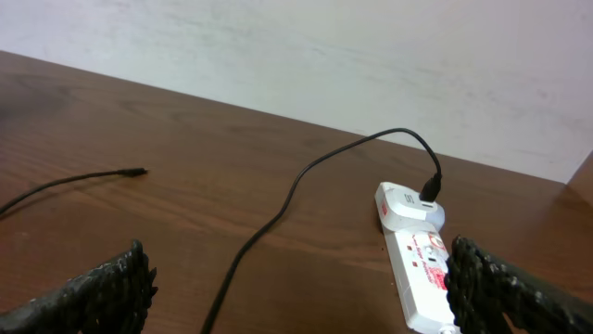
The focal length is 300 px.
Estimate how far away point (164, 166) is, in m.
0.407
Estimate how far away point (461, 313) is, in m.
0.091
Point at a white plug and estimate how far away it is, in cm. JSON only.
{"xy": [412, 217], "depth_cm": 33.9}
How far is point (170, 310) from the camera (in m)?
0.243
